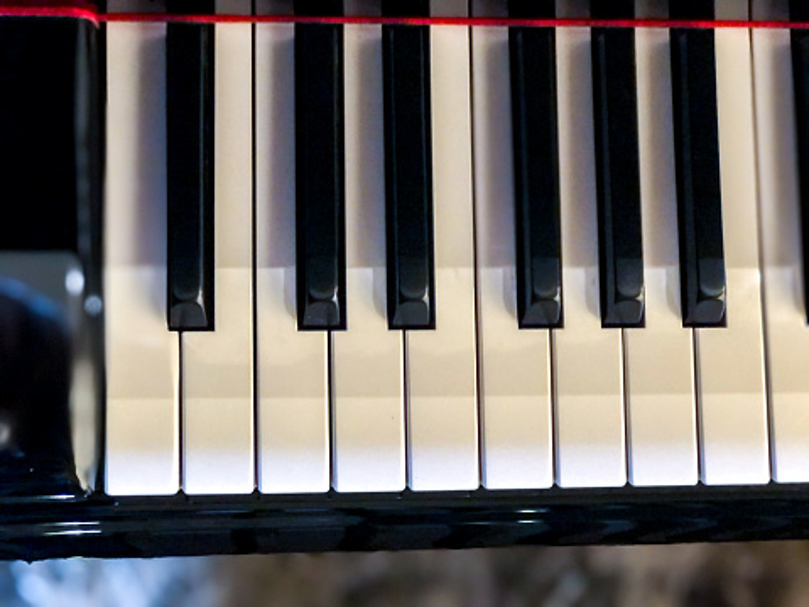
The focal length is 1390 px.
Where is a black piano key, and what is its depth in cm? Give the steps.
Location: (698, 171)
Endpoints: (694, 2), (705, 323)
Size in pixels = sqrt((705 - 694)^2 + (323 - 2)^2) = 321 px
Actual size ≈ 10.0 cm
Depth = focal length * actual size / size in pixels = 1390 * 10.0 / 321 = 43.3 cm
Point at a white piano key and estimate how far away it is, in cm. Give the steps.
Location: (365, 295)
Endpoints: (348, 4), (369, 491)
Size in pixels = sqrt((369 - 348)^2 + (491 - 4)^2) = 487 px
Actual size ≈ 15.0 cm
Depth = focal length * actual size / size in pixels = 1390 * 15.0 / 487 = 42.8 cm
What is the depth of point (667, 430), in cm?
43.2
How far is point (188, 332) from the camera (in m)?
0.422
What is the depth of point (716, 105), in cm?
43.5
